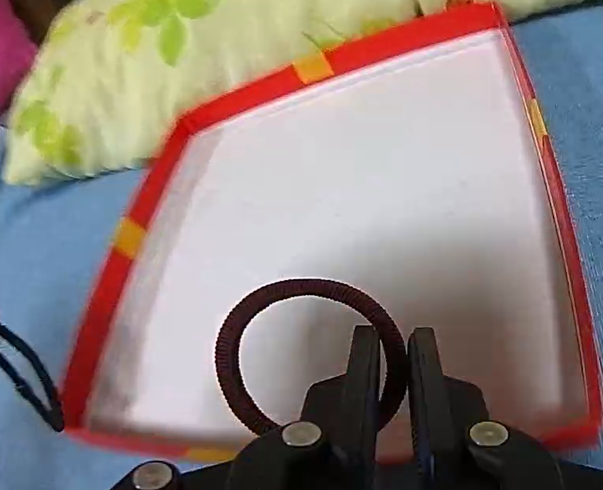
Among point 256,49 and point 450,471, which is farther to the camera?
point 256,49

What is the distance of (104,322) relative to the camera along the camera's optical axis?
28.6 cm

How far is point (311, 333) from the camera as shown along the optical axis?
21.3cm

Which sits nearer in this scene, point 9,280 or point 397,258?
point 397,258

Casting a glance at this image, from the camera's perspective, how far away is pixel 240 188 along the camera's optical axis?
1.034 feet

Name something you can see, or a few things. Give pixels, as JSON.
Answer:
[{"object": "thin dark ring bracelet", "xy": [23, 378]}, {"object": "dark maroon ring bracelet", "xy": [255, 310]}]

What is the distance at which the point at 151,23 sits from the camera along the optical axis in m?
0.355

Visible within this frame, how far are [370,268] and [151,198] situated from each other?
19.4 cm

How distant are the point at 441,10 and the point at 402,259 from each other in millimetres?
175

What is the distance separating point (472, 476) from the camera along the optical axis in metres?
0.068

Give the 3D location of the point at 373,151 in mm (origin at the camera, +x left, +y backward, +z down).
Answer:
(-40, -268, -53)

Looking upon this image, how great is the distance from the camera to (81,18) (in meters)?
0.476

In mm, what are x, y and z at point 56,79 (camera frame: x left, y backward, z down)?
(262, -436, -163)

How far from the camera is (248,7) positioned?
0.314 m

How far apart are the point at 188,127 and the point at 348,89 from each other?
14.5cm

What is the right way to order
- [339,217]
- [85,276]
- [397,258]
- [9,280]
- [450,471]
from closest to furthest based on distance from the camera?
[450,471] → [397,258] → [339,217] → [85,276] → [9,280]

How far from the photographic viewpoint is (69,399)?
0.249m

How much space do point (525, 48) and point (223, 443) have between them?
28.6cm
